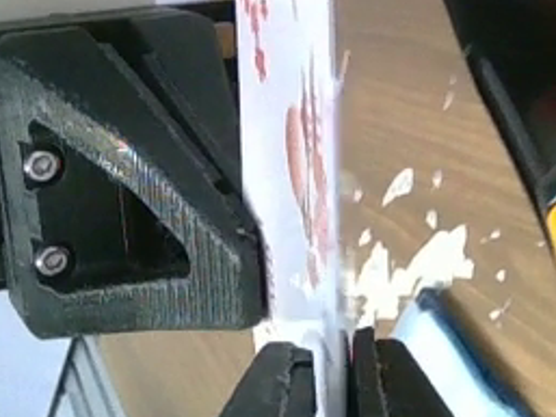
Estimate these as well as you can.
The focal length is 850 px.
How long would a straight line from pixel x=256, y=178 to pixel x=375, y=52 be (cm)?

Measured in 3D, the distance from pixel x=256, y=178 to pixel x=375, y=52 is 36.2 cm.

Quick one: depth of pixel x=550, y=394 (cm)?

In this image, the depth of pixel x=550, y=394 is roughly 31.3 cm.

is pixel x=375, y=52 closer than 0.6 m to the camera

yes

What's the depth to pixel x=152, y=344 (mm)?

Measured from the camera, pixel x=152, y=344 is 701 mm away.

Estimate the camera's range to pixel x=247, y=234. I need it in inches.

From the lens, pixel x=247, y=234 is about 5.2 in away.

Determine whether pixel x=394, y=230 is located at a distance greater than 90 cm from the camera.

no

